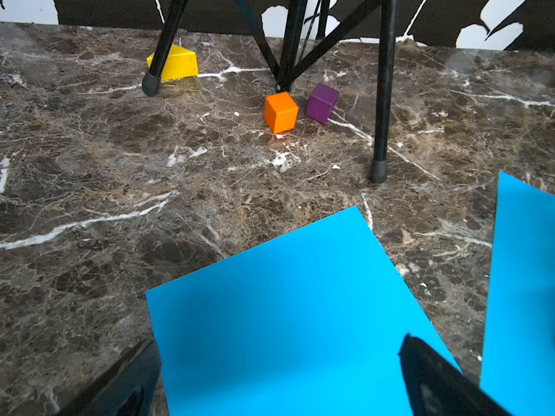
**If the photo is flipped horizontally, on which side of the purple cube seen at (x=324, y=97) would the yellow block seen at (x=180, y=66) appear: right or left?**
right

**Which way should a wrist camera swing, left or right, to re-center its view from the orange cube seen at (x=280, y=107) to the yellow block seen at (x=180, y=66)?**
left

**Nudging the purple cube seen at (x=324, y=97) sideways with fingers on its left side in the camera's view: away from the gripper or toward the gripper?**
away from the gripper

